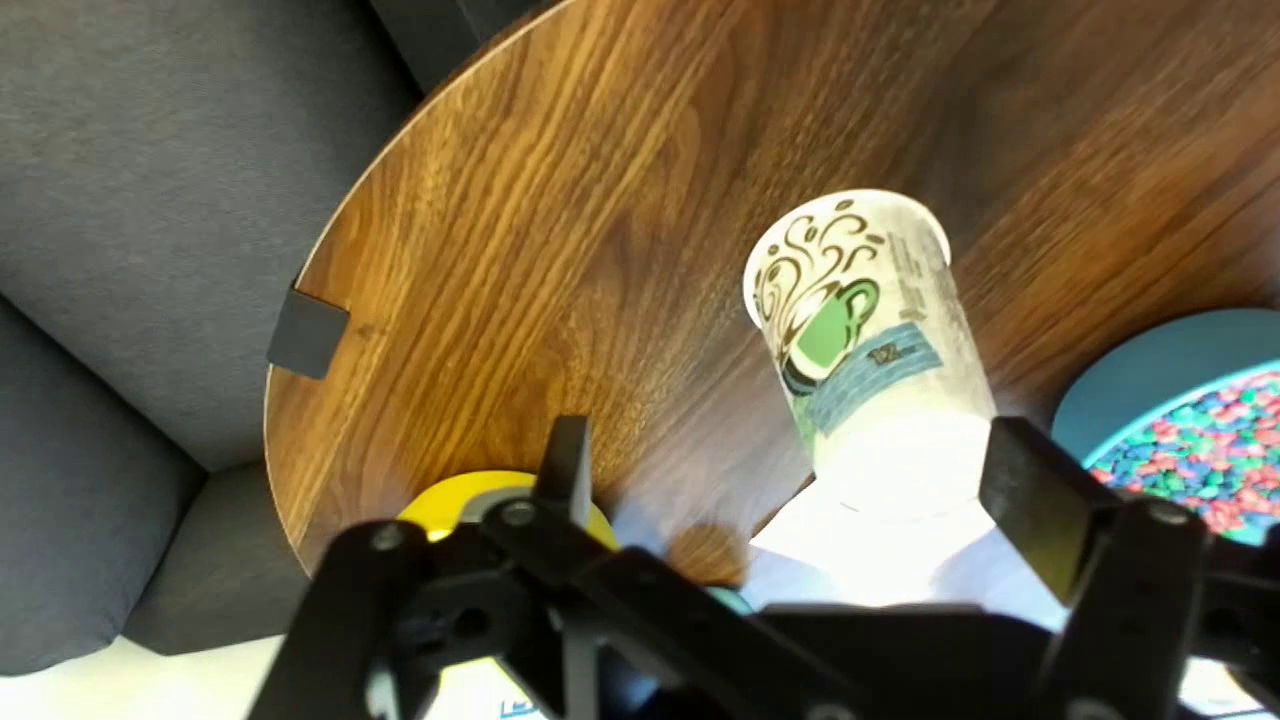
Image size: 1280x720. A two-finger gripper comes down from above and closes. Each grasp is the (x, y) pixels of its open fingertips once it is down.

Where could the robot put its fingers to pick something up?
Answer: [[765, 424], [1014, 354]]

